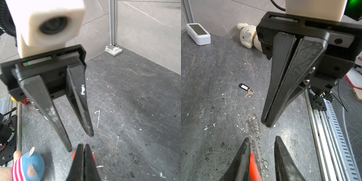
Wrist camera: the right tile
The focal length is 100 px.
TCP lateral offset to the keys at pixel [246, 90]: Left: 6.4 cm
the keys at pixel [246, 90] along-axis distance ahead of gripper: 31.9 cm
